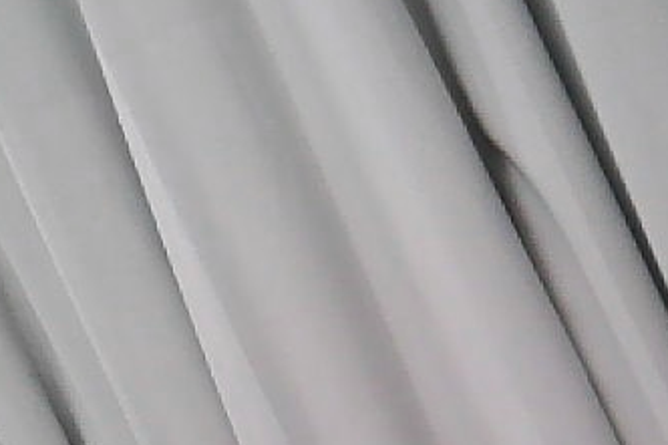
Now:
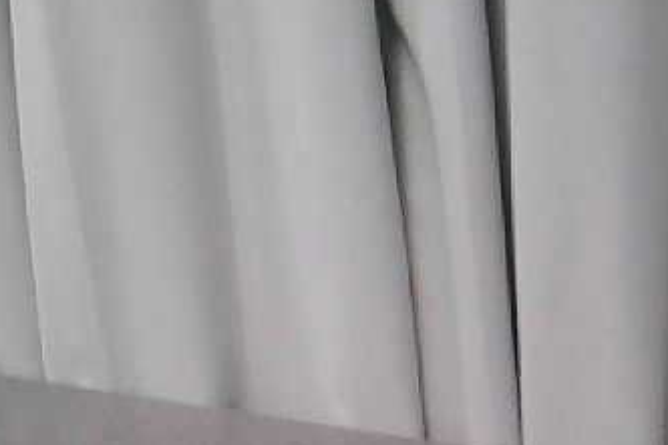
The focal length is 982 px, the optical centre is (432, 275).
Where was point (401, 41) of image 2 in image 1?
[504, 159]
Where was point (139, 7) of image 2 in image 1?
[269, 215]
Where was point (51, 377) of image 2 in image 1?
out of view
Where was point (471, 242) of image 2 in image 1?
[636, 326]
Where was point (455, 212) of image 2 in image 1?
[610, 303]
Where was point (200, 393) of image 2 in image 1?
out of view
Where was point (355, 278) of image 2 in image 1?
[538, 396]
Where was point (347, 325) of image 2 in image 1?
[545, 443]
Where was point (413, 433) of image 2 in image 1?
out of view
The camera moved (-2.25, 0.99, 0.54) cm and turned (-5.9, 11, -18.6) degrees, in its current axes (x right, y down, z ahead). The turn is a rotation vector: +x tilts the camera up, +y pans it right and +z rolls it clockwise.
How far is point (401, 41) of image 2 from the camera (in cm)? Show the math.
Same point in image 1: (504, 159)
Lens distortion: small
Without the rotation = (504, 159) rotated by (5.9, -11, 18.6) degrees = (368, 55)
Shift in x = 368 - 401 = -33 px
Pixels from centre = 368 - 432 = -64 px
Depth = (focal length · move right - pixels from centre · move ahead) / shift = (982 · (-2.25) - (-64) · 0.54) / (-33) = (-2209.5 - (-34.56)) / (-33) = -2174.94 / (-33) = 65.9 cm
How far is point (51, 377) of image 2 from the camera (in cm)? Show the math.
Same point in image 1: out of view, so can't triangulate
Depth ≈ 85.5 cm
